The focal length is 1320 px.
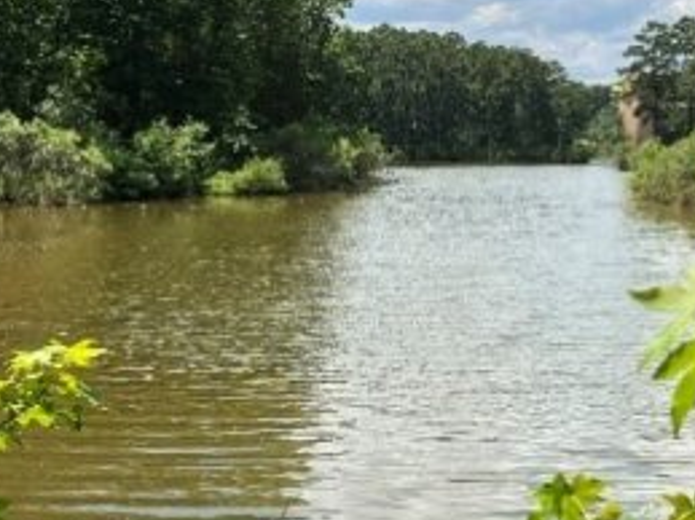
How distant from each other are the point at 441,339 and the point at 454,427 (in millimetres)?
5437

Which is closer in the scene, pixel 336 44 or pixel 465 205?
pixel 465 205

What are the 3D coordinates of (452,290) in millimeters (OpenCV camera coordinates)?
(1891, 550, 23745)

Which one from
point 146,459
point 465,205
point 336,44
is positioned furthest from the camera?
point 336,44

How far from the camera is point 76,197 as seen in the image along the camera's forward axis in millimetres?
42321

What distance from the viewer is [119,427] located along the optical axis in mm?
12291

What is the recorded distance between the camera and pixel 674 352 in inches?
67.4

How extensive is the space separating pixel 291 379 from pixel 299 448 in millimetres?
3153

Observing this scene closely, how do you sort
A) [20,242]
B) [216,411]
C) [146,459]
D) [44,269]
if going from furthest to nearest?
1. [20,242]
2. [44,269]
3. [216,411]
4. [146,459]

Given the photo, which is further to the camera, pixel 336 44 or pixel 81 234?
pixel 336 44

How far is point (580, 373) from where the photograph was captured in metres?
15.6

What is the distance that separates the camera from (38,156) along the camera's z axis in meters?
40.9

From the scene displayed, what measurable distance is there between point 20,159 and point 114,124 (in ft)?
52.9

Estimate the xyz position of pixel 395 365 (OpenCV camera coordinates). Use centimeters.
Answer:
(60, 129, 1620)

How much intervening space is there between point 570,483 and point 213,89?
5771 cm

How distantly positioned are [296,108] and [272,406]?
55691mm

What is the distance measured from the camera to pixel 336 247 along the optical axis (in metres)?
31.7

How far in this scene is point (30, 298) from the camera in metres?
20.4

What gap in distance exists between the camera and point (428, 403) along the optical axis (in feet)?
46.1

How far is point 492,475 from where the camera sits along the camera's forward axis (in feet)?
36.4

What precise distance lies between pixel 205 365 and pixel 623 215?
31.8 m

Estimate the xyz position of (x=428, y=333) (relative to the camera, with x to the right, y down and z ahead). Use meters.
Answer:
(1.15, 1.04, 18.78)

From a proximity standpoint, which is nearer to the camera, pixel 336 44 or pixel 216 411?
pixel 216 411
